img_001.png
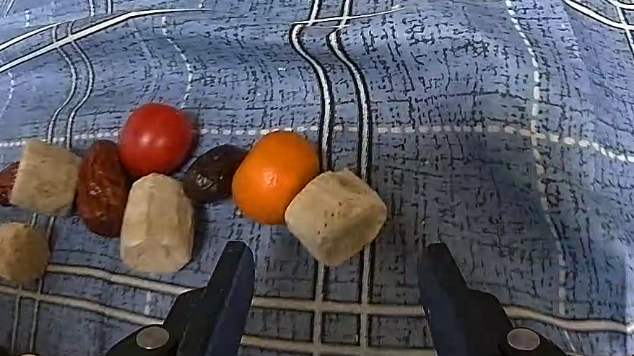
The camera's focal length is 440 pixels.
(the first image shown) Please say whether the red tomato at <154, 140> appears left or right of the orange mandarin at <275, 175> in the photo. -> left
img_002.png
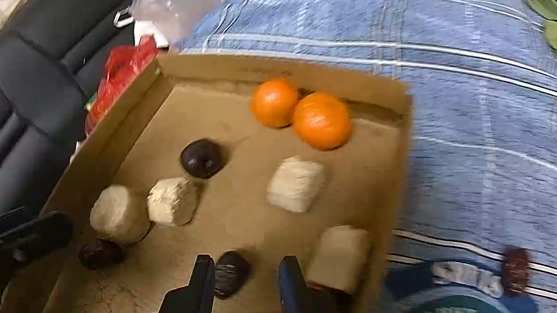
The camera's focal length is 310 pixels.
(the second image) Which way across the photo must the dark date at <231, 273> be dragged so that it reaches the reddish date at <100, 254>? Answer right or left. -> left
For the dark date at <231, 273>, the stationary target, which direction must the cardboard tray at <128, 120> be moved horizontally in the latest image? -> right
